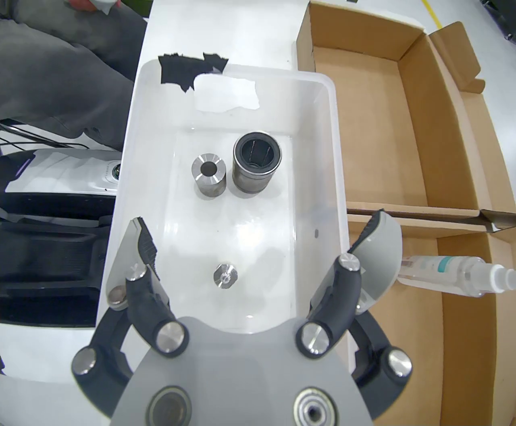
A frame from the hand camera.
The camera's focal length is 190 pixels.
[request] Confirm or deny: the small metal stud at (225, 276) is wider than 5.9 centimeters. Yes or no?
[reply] no
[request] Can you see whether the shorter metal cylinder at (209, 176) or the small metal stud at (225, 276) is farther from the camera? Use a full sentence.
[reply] Seen from the camera, of the shorter metal cylinder at (209, 176) and the small metal stud at (225, 276) the further one is the shorter metal cylinder.
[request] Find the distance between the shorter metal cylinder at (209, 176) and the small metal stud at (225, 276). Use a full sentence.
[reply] Measured point to point, the shorter metal cylinder at (209, 176) and the small metal stud at (225, 276) are 11.3 centimeters apart.
